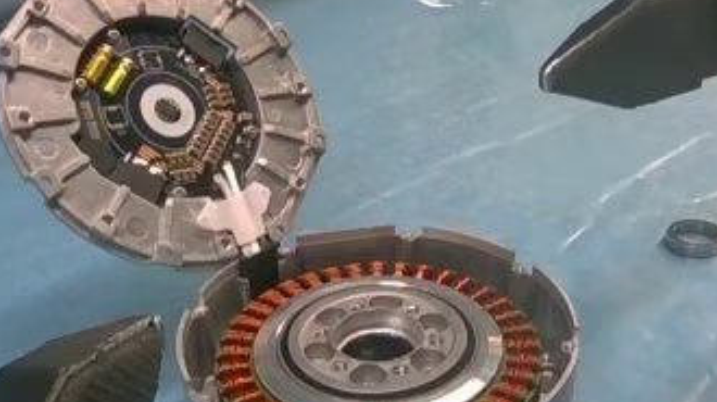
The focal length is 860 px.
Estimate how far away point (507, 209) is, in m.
0.325
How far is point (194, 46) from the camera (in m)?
0.234
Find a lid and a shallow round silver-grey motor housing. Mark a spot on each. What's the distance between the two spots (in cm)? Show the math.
Lid: pixel (144, 81), depth ≈ 22.5 cm
Shallow round silver-grey motor housing: pixel (366, 392), depth ≈ 18.3 cm
Offset in the image plane ≈ 9.6 cm
Depth offset = 22.5 − 18.3 = 4.2 cm
Total distance = √(offset in the image plane² + depth offset²) = √(9.6² + 4.2²) = 10.5 cm
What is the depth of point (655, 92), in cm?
22.9
